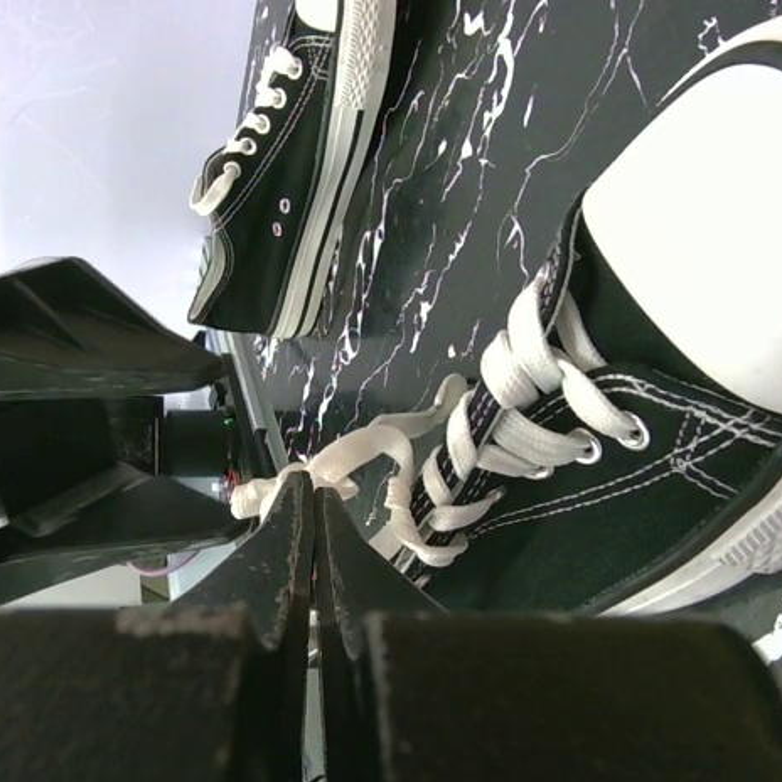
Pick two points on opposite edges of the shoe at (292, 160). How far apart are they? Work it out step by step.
True span ≈ 7.3 cm
Edge pixels: (228, 141), (356, 180)
Span in the image = √((356 − 228)² + (180 − 141)²) = 134 px
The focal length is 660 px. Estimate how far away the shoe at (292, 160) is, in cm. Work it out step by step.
Distance = focal length × true span / span in the image = 660 × 7.3 / 134 = 36.0 cm
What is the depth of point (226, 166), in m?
0.367
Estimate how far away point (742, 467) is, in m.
0.125
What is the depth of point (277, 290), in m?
0.418
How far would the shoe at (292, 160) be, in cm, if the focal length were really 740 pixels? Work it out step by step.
Distance = focal length × true span / span in the image = 740 × 7.3 / 134 = 40.3 cm
